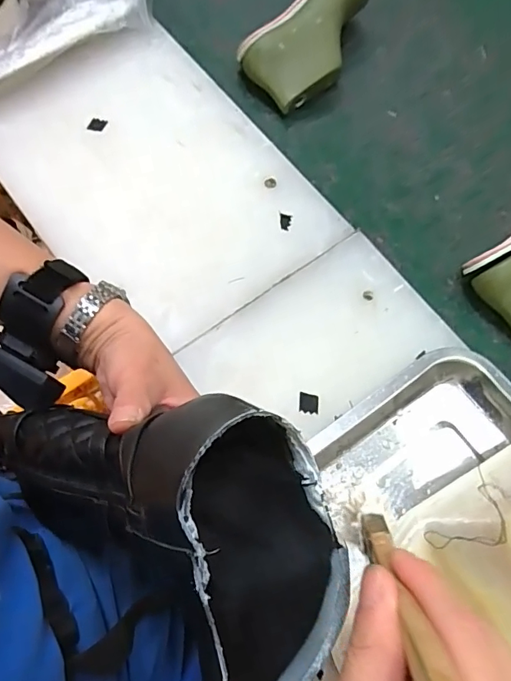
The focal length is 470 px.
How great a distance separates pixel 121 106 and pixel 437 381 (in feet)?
1.366

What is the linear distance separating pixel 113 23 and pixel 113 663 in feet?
1.954

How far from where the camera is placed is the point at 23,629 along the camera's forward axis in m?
0.199

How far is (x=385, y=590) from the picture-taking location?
0.150 m

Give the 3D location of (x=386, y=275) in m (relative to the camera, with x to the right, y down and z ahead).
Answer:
(0.115, -0.048, 0.468)

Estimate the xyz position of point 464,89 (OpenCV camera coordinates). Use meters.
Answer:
(0.224, -0.261, 0.620)

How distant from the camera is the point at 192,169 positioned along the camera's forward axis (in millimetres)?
503

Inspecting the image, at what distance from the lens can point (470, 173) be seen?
1.908 ft

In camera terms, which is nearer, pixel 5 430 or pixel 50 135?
pixel 5 430

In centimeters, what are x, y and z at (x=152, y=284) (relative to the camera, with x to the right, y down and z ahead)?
(-10.0, -4.2, 44.7)

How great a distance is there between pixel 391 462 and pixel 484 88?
452mm

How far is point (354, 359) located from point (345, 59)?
15.65 inches

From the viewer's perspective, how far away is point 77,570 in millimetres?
294

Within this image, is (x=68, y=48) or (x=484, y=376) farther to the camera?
(x=68, y=48)

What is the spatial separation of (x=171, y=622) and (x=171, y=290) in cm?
29.6

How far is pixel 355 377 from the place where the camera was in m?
0.419

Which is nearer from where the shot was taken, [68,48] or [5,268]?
[5,268]

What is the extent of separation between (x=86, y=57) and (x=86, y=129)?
0.265ft

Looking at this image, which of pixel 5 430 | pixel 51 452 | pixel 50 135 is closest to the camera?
pixel 51 452

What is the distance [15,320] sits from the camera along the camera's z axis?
295 millimetres

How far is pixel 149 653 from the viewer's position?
31.7cm

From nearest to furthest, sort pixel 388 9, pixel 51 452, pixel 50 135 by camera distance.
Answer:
1. pixel 51 452
2. pixel 50 135
3. pixel 388 9

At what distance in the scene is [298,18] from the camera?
1.954 ft
